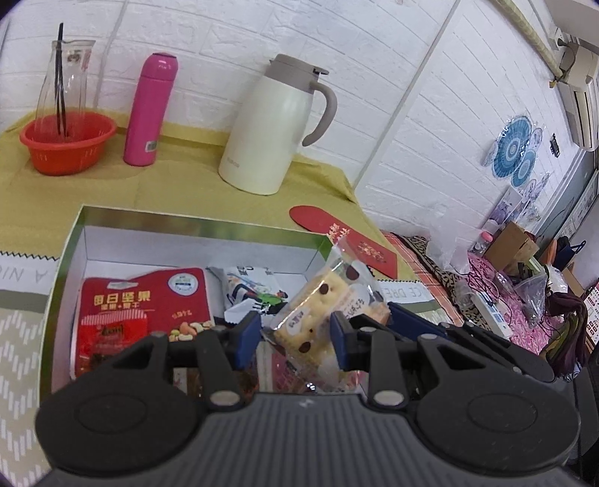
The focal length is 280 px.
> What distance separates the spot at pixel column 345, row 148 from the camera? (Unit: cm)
66.3 cm
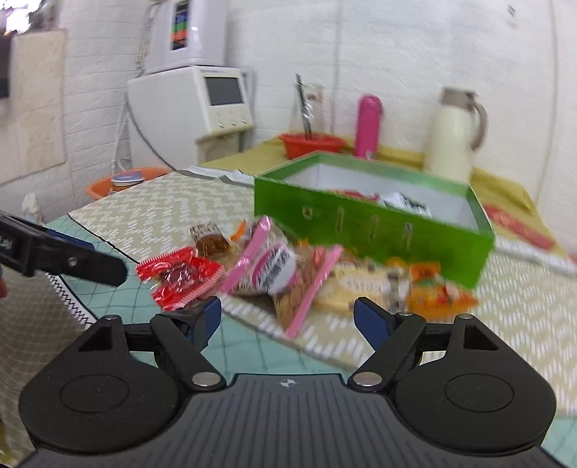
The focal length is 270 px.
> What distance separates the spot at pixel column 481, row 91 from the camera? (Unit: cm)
53.0 cm
